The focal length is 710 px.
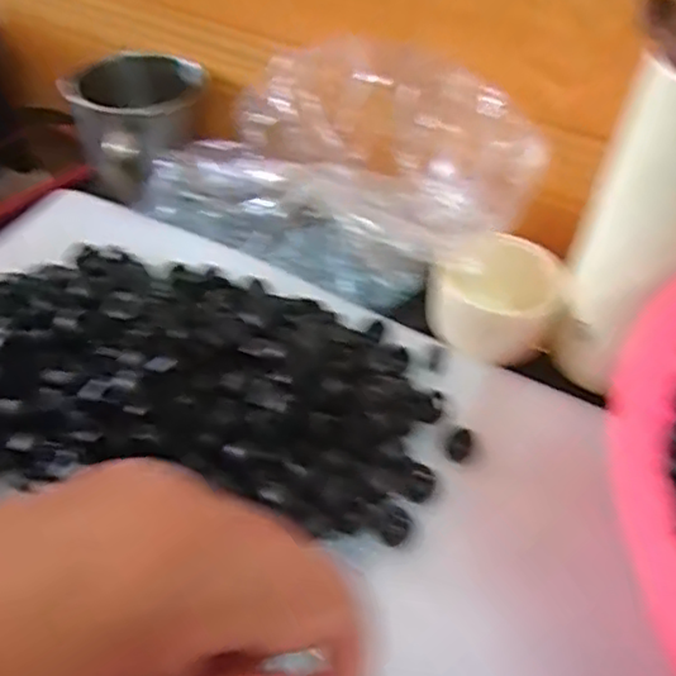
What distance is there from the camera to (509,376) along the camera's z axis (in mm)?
392

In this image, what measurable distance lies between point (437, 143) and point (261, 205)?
10.4 cm

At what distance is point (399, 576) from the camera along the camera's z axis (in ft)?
0.99

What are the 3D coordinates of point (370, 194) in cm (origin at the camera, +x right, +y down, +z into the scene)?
(1.8, -8.1, 40.1)

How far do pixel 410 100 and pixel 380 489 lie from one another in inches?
7.88

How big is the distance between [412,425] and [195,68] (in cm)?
27.8

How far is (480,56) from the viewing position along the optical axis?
391 millimetres

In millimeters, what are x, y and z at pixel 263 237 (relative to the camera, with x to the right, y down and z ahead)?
(-43, -59, 417)

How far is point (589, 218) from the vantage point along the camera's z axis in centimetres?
35.7

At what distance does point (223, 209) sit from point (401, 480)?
0.19 m

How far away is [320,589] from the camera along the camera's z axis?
0.17m

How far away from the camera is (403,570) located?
30.4cm

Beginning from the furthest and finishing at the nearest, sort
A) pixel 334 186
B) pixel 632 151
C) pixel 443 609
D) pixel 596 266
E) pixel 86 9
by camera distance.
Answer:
pixel 86 9 → pixel 334 186 → pixel 596 266 → pixel 632 151 → pixel 443 609

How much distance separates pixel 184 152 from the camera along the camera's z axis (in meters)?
0.43

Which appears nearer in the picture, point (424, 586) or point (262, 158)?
point (424, 586)

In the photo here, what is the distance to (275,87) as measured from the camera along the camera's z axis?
39.9 centimetres

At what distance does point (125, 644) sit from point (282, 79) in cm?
32.7

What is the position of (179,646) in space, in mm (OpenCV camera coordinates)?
(-34, 65, 150)

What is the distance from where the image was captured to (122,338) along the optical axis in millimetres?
335

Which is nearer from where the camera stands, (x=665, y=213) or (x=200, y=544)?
(x=200, y=544)

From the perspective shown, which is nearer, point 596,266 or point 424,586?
point 424,586

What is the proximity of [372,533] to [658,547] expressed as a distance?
13.4cm

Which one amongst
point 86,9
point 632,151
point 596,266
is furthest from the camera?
point 86,9
